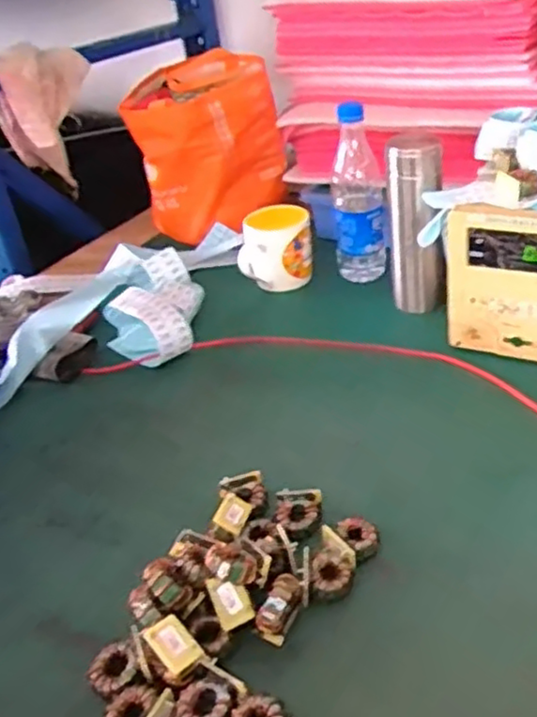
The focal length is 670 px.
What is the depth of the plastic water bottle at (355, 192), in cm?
86.0
